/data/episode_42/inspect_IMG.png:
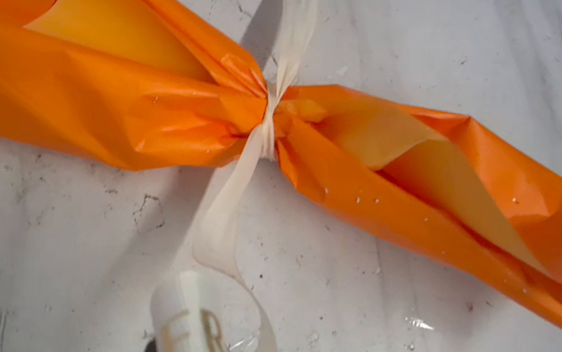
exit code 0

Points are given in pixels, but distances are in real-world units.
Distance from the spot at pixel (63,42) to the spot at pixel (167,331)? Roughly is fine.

0.19 metres

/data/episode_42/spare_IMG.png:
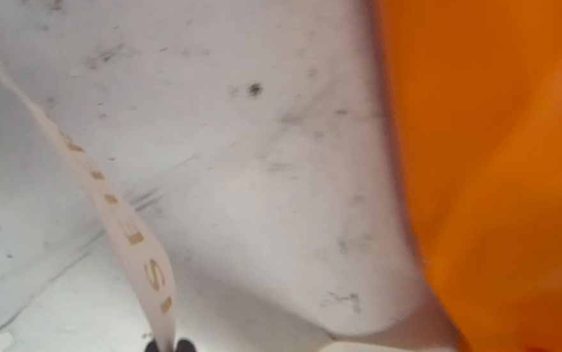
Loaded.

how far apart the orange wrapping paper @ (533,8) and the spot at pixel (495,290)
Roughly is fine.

0.11 metres

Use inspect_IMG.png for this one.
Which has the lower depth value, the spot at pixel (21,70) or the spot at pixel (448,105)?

the spot at pixel (21,70)

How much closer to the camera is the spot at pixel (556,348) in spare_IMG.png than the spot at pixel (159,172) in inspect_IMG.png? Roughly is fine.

0.07 metres

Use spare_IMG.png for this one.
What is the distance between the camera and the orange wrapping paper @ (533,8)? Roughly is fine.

0.16 metres

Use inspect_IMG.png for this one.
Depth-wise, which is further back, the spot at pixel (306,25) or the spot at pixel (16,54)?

the spot at pixel (306,25)

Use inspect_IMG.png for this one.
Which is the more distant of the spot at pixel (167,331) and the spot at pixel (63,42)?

the spot at pixel (63,42)

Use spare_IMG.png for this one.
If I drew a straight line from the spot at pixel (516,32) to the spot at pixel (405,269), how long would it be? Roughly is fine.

0.12 metres

